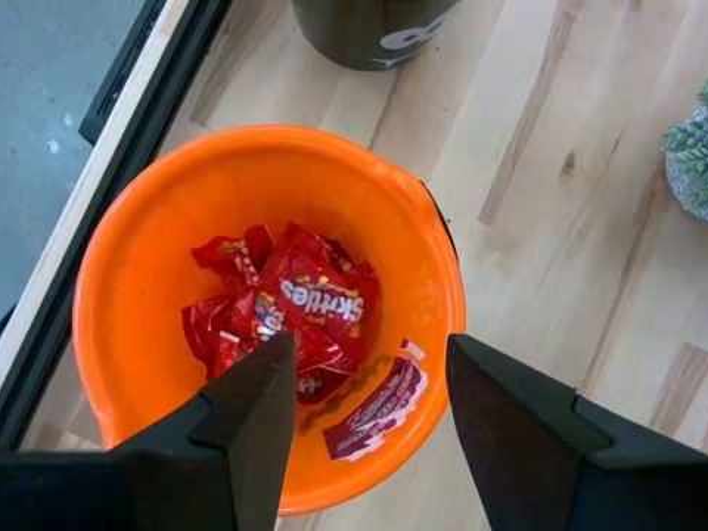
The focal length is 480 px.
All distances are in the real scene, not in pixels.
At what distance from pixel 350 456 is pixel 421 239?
10.4 centimetres

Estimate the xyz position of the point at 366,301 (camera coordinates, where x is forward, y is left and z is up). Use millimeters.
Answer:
(276, -7, -21)

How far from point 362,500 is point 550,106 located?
318 mm

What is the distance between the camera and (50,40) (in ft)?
3.68

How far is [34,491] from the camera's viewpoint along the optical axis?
0.112ft

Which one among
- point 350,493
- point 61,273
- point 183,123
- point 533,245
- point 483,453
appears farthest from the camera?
point 533,245

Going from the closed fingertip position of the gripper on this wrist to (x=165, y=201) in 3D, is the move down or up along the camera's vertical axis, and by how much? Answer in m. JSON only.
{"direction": "up", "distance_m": 0.050}

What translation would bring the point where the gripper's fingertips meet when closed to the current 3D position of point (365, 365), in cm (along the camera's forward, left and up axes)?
(17.3, -0.2, -3.9)

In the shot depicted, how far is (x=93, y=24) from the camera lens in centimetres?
113.2

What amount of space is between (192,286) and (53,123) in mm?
1098

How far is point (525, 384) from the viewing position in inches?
3.16

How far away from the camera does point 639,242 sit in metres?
0.36

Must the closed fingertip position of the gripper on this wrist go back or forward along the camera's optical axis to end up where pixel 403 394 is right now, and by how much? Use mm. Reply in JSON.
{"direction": "forward", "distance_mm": 119}

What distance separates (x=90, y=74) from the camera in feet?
3.69

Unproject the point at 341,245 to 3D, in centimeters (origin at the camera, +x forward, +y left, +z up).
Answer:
(28.2, 0.8, 1.2)

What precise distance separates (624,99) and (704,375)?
0.21 metres

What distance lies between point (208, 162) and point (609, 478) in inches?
7.62

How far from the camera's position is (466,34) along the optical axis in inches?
14.21

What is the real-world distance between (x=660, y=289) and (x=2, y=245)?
4.208 ft

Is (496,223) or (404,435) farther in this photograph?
(496,223)

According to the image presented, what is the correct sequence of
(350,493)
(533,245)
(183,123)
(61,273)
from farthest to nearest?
(533,245) > (183,123) > (61,273) > (350,493)

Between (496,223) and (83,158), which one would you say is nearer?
(496,223)

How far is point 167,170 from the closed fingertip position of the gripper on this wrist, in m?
0.14

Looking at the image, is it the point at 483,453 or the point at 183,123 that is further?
the point at 183,123

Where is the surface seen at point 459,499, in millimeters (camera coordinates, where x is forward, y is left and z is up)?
(339, -74, -166)

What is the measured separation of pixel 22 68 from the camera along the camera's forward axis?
43.73 inches

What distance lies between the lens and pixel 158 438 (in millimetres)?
59
